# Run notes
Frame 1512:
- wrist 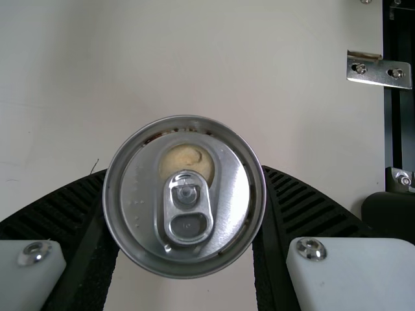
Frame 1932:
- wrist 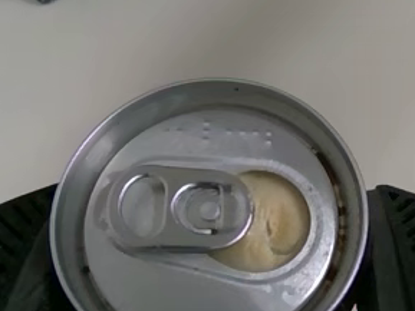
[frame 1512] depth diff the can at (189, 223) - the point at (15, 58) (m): -0.188
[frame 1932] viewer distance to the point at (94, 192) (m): 0.111
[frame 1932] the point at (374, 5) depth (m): 0.396
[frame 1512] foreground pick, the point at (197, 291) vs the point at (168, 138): point at (168, 138)
